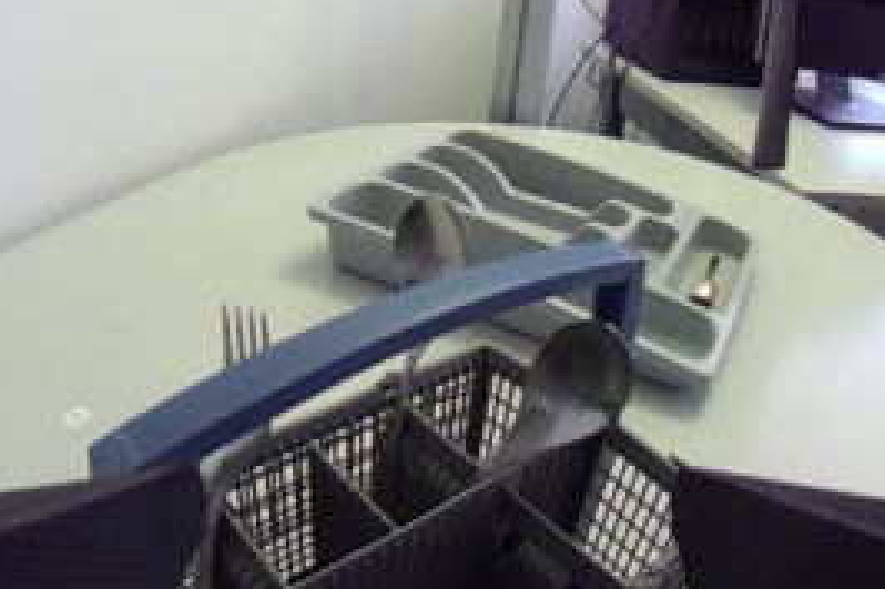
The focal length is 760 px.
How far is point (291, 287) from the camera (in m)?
0.632
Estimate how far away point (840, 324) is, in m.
0.654
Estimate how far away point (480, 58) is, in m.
1.417
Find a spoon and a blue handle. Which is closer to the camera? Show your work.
Spoon: pixel (580, 377), depth ≈ 27.8 cm
Blue handle: pixel (254, 391), depth ≈ 18.6 cm
Comparison: 18.6 < 27.8
Closer to the camera: blue handle
